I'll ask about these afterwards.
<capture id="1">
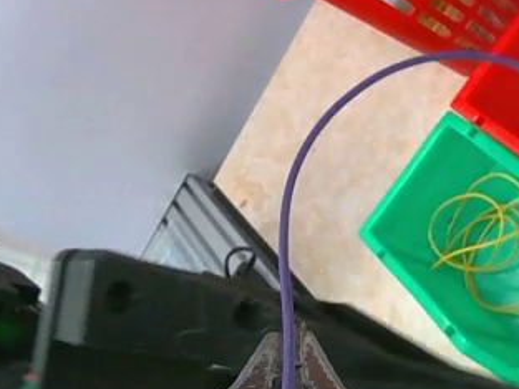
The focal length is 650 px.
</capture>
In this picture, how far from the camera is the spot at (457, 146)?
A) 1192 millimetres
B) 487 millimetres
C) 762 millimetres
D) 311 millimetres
B) 487 millimetres
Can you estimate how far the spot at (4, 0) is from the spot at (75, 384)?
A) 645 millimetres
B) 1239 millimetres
A) 645 millimetres
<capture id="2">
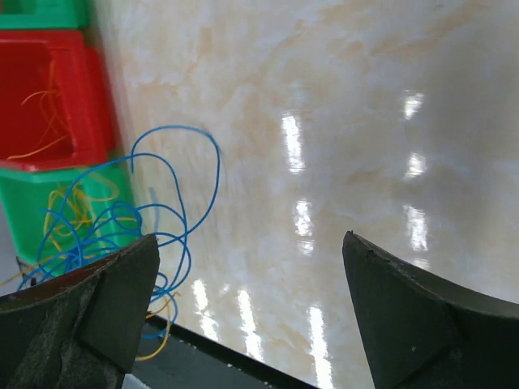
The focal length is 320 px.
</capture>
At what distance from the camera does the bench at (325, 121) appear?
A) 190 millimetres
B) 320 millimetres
A) 190 millimetres
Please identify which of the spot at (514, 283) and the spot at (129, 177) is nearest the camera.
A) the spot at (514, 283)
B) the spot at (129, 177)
A) the spot at (514, 283)
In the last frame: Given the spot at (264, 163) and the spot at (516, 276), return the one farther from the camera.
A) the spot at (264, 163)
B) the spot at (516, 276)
A) the spot at (264, 163)
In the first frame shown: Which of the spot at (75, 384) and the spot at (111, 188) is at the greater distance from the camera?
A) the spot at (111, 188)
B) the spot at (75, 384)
A) the spot at (111, 188)
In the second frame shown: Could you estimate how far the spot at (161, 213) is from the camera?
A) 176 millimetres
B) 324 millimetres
B) 324 millimetres
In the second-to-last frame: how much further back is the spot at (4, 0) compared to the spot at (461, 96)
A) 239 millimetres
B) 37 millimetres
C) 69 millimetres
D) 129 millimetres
A) 239 millimetres
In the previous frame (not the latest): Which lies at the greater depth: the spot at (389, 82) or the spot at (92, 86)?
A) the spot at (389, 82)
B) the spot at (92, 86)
B) the spot at (92, 86)
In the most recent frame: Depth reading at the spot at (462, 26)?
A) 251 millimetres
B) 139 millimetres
B) 139 millimetres
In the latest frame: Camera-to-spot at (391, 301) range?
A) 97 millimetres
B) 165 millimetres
A) 97 millimetres
